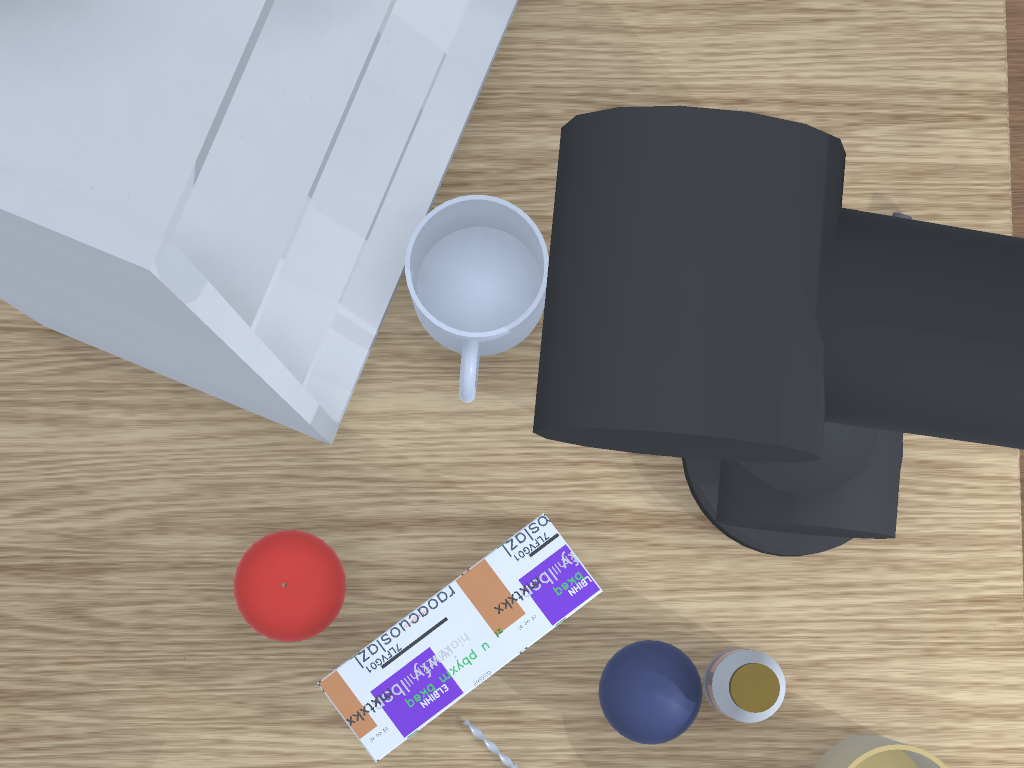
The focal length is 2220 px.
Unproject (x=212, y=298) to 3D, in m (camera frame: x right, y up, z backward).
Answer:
(-0.117, 0.033, -0.865)

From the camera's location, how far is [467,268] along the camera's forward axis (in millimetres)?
1488

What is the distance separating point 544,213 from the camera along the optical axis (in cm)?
149.6

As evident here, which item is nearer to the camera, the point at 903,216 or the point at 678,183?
the point at 678,183

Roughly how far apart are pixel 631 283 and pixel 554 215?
0.062 metres

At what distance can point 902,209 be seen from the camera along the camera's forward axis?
149.6cm

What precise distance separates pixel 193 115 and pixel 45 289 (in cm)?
35.8

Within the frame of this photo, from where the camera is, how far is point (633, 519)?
4.836 feet

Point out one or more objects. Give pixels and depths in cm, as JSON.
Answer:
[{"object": "mug", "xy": [477, 279], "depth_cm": 148.7}, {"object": "box", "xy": [459, 637], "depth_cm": 126.1}]

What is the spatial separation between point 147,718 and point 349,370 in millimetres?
264

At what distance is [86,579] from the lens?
147.0 centimetres

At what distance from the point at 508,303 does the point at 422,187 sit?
0.096 metres

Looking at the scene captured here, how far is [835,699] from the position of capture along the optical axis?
4.795ft

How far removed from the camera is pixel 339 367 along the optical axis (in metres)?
1.471

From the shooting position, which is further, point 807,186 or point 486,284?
point 486,284

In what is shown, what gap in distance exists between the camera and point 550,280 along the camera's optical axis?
838mm

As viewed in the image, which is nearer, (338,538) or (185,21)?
(185,21)

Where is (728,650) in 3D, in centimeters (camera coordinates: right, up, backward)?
(14.1, -17.4, -144.7)
